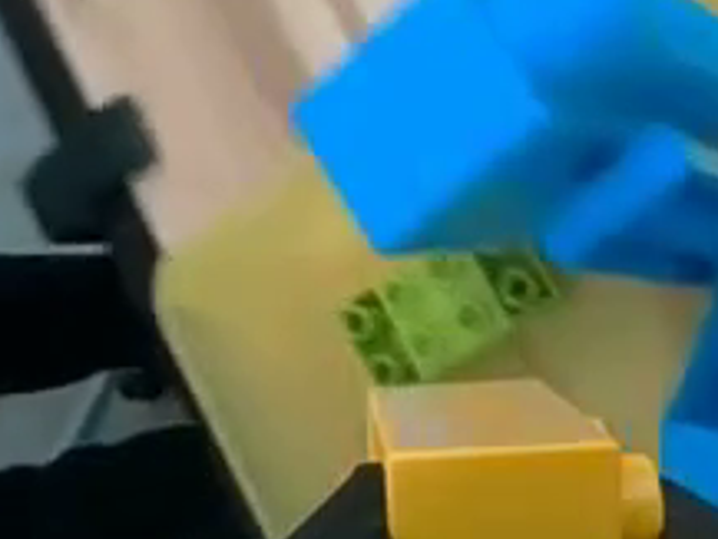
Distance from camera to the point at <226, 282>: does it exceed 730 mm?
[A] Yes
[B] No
[B] No
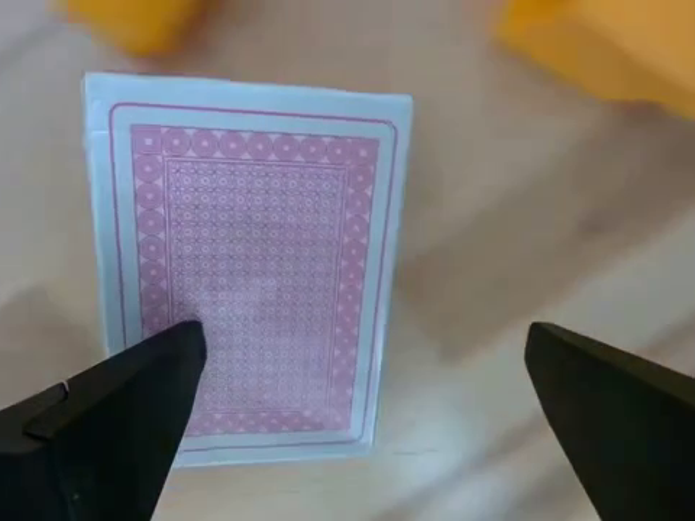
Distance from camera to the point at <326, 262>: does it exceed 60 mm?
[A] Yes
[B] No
[A] Yes
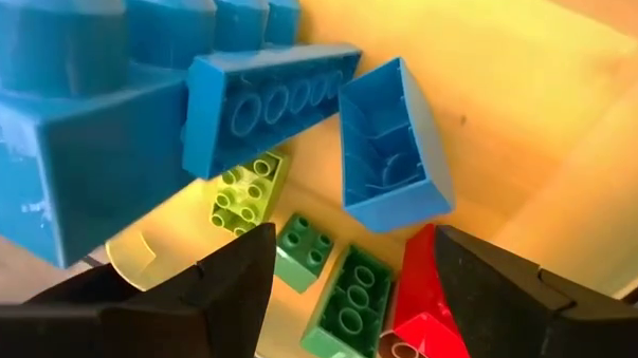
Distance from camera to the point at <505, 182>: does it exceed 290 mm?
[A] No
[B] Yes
[A] No
